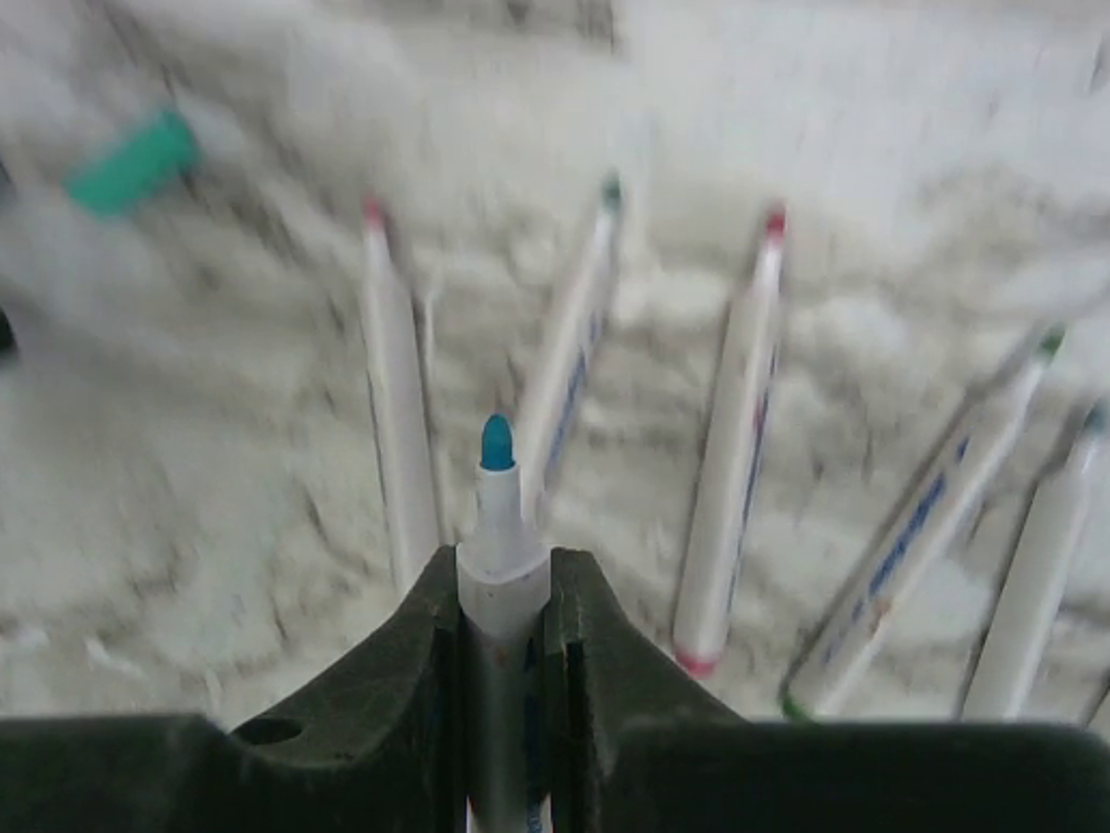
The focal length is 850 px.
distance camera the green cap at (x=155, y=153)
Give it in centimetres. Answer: 19.7 cm
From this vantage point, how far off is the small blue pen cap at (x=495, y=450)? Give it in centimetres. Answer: 11.1 cm
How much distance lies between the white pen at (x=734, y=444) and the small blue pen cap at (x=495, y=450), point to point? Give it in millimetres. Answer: 100 mm
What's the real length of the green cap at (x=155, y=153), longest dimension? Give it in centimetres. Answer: 3.2 cm
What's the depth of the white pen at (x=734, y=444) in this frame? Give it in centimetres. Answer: 19.7 cm
